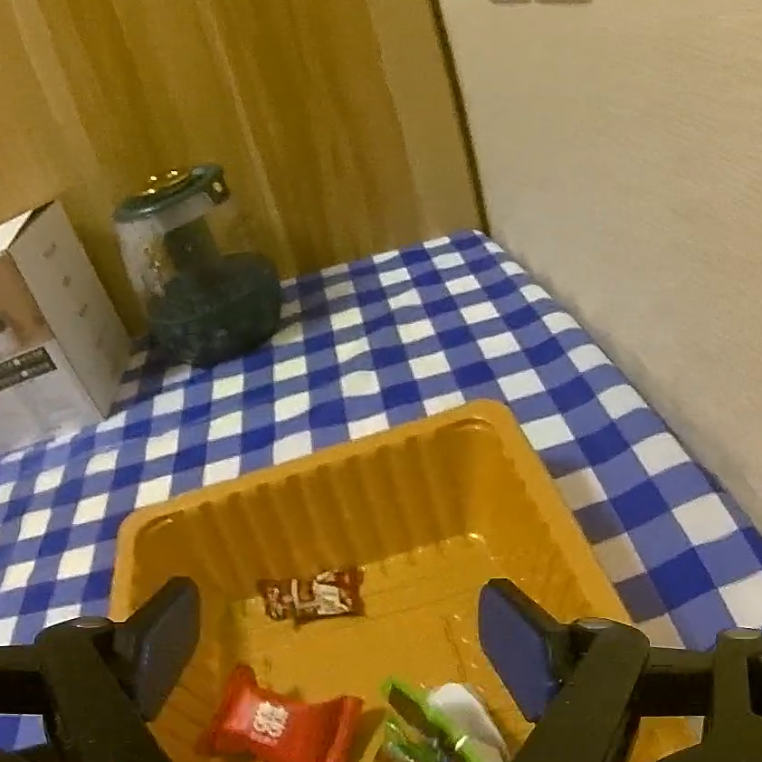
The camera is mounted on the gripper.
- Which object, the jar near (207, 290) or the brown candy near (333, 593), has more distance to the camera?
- the jar
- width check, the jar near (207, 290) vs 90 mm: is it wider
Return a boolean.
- true
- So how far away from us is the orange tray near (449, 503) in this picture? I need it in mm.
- around 360 mm
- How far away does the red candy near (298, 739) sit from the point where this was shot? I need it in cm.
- around 27 cm
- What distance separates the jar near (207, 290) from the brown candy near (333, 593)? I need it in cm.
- around 32 cm
